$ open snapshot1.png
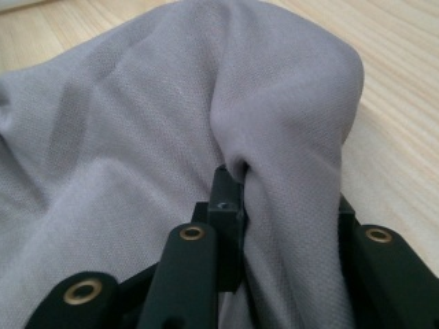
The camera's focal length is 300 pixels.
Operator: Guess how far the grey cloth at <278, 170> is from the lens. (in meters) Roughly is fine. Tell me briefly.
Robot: 0.08 m from the camera.
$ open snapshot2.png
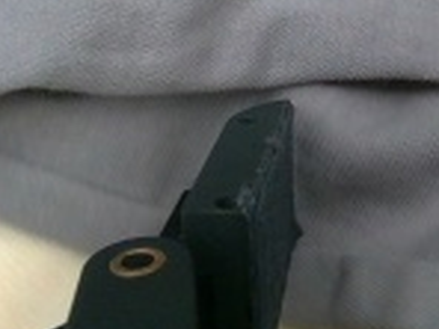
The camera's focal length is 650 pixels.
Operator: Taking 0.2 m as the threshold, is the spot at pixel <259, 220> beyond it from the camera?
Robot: no
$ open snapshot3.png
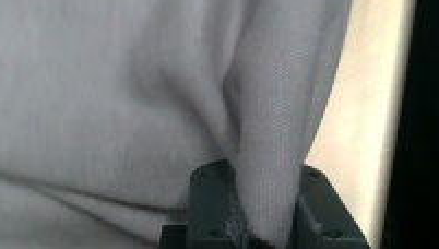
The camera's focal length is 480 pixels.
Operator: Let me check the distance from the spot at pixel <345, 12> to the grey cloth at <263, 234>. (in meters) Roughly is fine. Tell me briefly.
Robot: The distance is about 0.08 m.
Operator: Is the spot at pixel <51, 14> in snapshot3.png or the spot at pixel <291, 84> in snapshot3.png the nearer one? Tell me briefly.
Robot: That's the spot at pixel <291, 84> in snapshot3.png.
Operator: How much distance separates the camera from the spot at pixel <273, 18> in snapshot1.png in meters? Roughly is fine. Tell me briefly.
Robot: The depth is 0.12 m.
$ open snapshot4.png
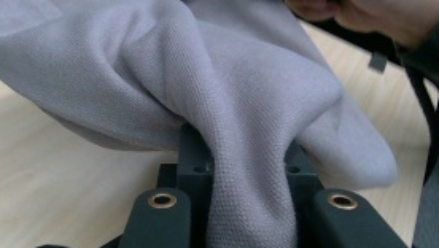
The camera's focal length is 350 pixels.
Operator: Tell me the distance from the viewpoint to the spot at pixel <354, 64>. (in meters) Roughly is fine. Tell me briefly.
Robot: Approximately 0.46 m.
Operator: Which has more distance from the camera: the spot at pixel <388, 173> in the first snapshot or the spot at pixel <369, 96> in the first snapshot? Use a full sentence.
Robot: The spot at pixel <369, 96> in the first snapshot is deeper.
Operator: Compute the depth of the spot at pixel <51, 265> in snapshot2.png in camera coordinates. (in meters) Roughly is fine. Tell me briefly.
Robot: Somewhere near 0.10 m.
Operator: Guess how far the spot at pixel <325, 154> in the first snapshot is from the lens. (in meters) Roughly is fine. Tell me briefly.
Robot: Approximately 0.08 m.
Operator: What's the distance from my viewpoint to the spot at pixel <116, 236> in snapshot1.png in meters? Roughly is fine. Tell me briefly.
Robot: Close to 0.10 m.
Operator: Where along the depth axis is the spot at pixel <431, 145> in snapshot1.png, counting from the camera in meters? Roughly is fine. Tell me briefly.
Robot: It's roughly 0.12 m from the lens.
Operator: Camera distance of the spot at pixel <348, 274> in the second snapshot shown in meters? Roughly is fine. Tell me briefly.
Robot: Its depth is about 0.09 m.
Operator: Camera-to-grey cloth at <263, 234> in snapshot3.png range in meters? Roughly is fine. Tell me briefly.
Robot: 0.08 m.
